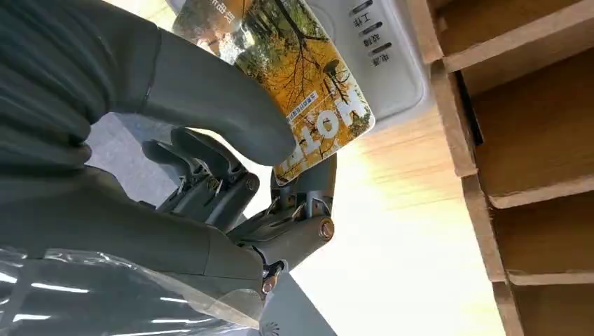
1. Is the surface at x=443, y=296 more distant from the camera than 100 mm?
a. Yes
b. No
a. Yes
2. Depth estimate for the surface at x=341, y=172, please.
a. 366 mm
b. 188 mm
b. 188 mm
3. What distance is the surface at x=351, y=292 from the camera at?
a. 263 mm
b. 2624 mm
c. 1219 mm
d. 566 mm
a. 263 mm
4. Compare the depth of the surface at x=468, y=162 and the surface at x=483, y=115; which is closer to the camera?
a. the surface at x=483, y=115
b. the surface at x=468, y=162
b. the surface at x=468, y=162
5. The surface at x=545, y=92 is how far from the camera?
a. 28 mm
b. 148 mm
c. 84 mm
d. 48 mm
c. 84 mm
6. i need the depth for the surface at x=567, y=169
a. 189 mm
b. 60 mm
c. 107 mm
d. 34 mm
b. 60 mm
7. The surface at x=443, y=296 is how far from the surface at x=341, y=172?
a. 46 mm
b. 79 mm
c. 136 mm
c. 136 mm
